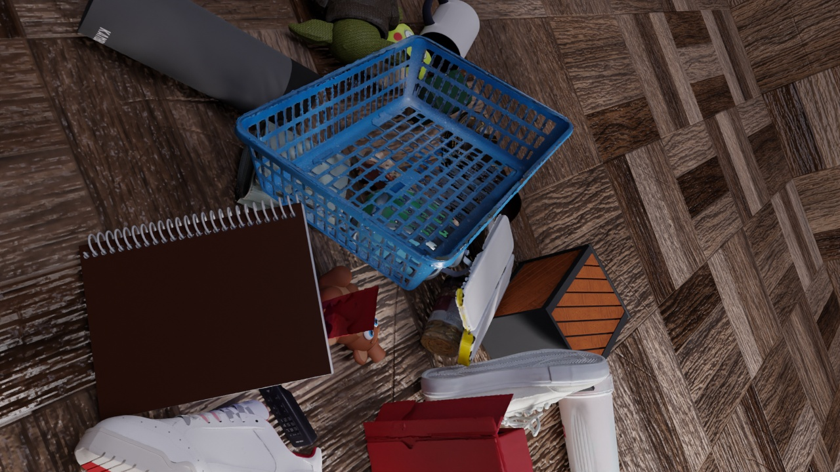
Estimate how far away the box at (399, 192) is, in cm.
82.7
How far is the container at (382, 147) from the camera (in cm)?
70.3
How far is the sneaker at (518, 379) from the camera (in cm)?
78.7
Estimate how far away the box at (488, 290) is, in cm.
82.4
